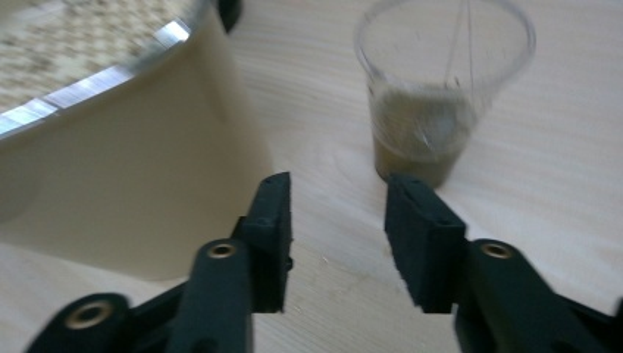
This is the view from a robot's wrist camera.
Q: Guess how far point x=506, y=265 is from the lens. Use centimetres.
A: 6.2
Q: Could you figure out which of point x=418, y=293 and point x=576, y=196 is farther away?
A: point x=576, y=196
Q: Which of the two, point x=517, y=44 or point x=373, y=306, is further from the camera?
A: point x=517, y=44
